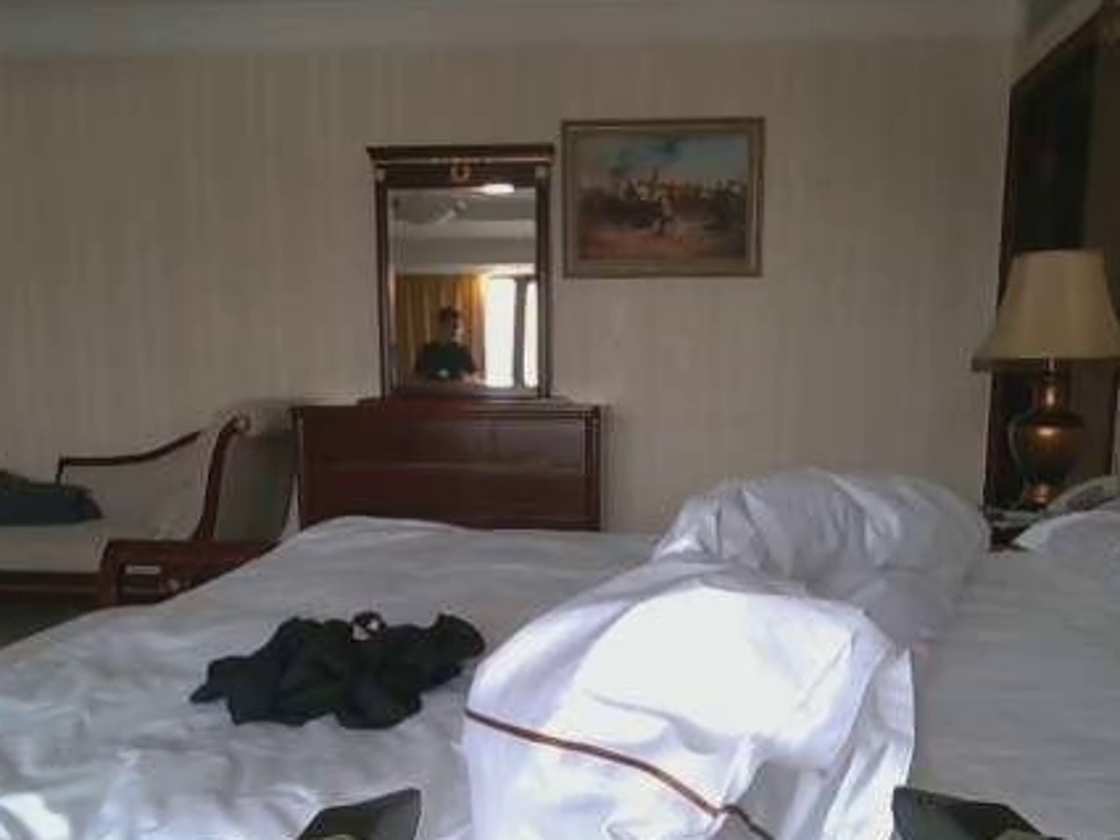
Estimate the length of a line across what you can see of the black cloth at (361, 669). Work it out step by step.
Real size ≈ 26.8 cm
Opposite edges: (210, 665), (458, 673)
Apparent size = √((458 - 210)² + (673 - 665)²) = 248 px
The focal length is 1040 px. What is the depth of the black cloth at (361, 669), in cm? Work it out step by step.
Depth = focal length × real size / apparent size = 1040 × 26.8 / 248 = 112.4 cm
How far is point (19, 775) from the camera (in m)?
0.89
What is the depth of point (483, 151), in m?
4.06
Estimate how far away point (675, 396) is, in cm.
424.0
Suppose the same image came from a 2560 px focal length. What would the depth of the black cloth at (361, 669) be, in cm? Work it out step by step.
Depth = focal length × real size / apparent size = 2560 × 26.8 / 248 = 276.6 cm
